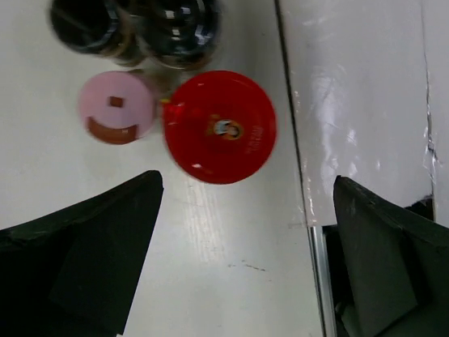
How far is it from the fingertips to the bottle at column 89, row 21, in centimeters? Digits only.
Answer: 13.9
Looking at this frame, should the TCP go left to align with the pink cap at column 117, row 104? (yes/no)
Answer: Yes
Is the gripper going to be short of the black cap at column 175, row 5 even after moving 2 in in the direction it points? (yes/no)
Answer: Yes
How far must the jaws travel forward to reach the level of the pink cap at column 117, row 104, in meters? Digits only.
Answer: 0.064
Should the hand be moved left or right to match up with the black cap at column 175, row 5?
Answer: left
